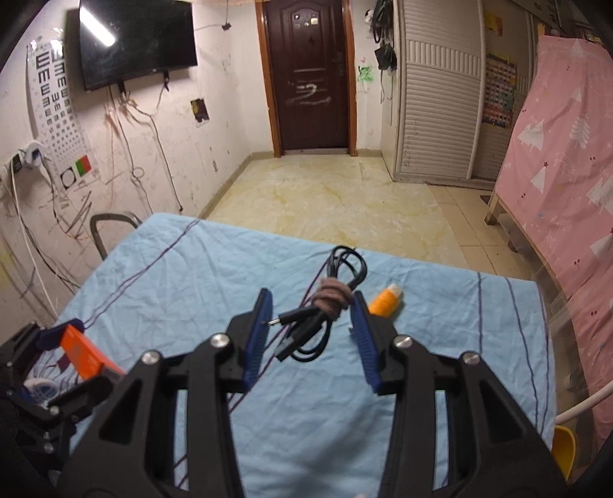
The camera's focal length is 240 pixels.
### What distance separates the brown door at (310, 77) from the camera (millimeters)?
Approximately 1968 millimeters

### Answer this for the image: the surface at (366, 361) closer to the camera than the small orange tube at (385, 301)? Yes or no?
Yes

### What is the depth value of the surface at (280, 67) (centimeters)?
Approximately 189.4 centimeters

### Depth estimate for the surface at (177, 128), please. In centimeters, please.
Approximately 122.8 centimeters

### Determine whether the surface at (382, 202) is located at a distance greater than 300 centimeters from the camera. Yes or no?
No

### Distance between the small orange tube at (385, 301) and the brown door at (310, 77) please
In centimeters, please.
Approximately 247.0 centimeters

